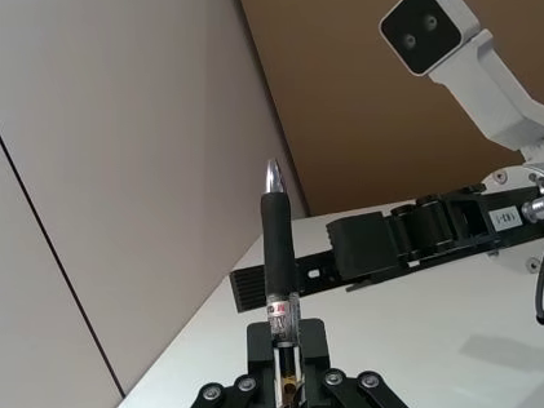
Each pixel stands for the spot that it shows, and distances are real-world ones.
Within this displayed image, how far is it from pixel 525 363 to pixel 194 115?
1.816ft

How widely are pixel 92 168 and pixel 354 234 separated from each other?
473mm

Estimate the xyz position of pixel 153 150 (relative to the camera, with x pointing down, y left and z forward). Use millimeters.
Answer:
(-73, 160, 680)

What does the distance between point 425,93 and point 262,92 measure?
32.1 centimetres

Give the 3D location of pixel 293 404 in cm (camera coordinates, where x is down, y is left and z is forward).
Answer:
(6.0, -0.7, 15.8)

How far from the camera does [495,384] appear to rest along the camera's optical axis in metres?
0.417

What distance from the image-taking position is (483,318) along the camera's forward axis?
1.656ft

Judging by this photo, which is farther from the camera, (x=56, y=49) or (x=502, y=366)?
(x=56, y=49)

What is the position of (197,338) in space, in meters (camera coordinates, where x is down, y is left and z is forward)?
(0.163, 0.091, 0.632)

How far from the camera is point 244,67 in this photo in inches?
37.89

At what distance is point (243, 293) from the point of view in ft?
0.771

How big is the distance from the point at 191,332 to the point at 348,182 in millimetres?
481

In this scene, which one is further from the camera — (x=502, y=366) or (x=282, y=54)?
(x=282, y=54)

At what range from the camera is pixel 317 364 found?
0.156 m

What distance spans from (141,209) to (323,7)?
1.658ft

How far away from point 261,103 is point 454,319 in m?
0.619

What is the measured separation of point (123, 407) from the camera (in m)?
0.538

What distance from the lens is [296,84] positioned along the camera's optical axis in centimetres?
97.0

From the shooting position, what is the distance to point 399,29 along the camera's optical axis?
0.996 ft

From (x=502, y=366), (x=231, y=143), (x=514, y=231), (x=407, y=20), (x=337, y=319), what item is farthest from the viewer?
(x=231, y=143)

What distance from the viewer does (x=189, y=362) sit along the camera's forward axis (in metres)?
0.587

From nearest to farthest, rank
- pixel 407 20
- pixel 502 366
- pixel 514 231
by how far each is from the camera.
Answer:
1. pixel 514 231
2. pixel 407 20
3. pixel 502 366

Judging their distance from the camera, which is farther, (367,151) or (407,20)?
(367,151)
